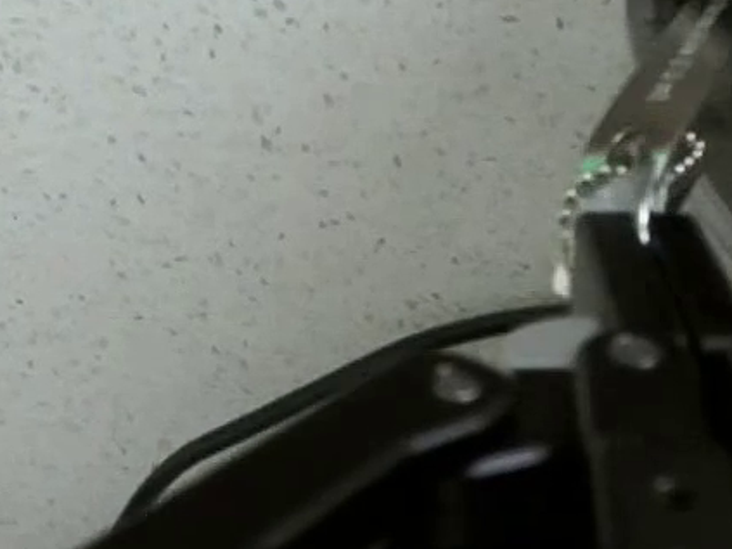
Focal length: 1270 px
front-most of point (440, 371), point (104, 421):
Point (440, 371).
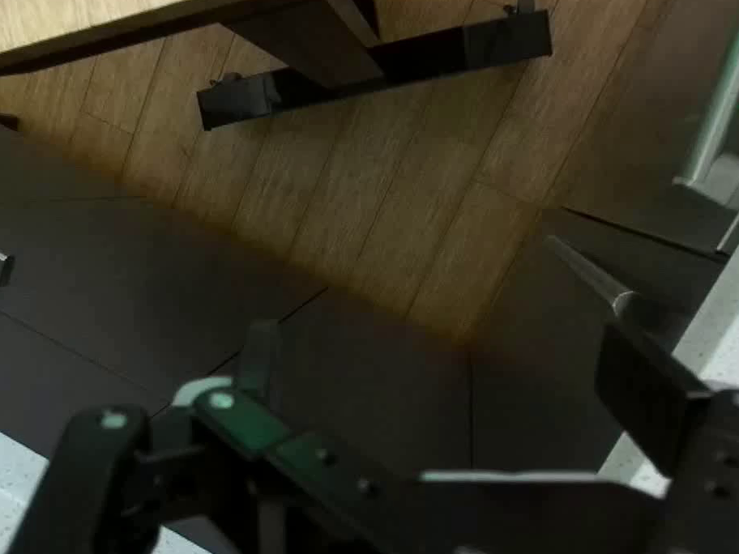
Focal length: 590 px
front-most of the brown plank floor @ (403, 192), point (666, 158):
Point (666, 158).
